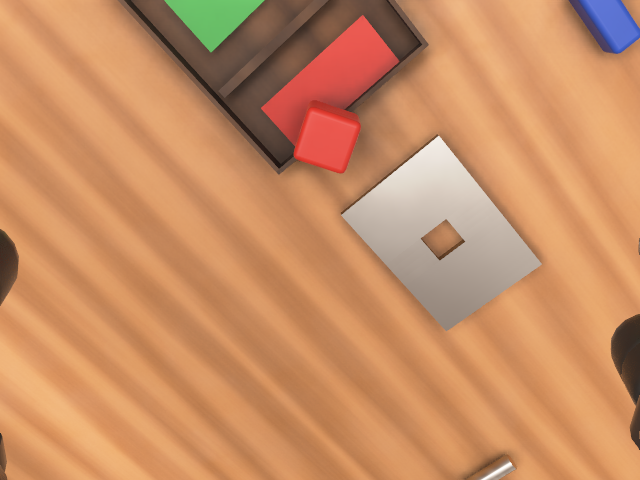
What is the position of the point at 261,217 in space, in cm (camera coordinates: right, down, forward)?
(-4.4, -1.7, 43.6)

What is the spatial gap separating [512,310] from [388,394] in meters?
0.125

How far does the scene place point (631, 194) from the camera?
1.395 ft

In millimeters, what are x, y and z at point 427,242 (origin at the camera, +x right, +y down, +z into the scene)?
(82, 2, 442)

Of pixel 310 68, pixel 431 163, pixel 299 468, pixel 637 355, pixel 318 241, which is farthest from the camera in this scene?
pixel 299 468

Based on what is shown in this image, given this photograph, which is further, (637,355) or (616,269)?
(616,269)

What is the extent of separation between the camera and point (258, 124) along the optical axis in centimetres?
40.2

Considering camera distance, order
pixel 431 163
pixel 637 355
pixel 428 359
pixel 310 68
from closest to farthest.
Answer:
pixel 637 355, pixel 310 68, pixel 431 163, pixel 428 359

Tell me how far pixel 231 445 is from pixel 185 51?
335mm

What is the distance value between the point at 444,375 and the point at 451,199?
0.514ft

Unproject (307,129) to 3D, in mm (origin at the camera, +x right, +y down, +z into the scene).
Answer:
(-8, -68, 354)

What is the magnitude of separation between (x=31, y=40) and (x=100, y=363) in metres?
0.257

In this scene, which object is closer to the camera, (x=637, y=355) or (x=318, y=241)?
(x=637, y=355)

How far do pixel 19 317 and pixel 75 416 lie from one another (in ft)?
0.337

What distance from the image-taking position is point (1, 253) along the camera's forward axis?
0.143 metres

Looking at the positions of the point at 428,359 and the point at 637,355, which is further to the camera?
the point at 428,359

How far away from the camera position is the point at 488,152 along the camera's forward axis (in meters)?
0.415

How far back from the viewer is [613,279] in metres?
0.451

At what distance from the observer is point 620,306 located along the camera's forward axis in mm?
459

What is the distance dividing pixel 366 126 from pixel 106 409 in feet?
1.081

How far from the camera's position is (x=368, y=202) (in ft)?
1.392

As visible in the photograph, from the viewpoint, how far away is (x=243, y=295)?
46.1 centimetres

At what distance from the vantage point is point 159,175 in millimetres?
425
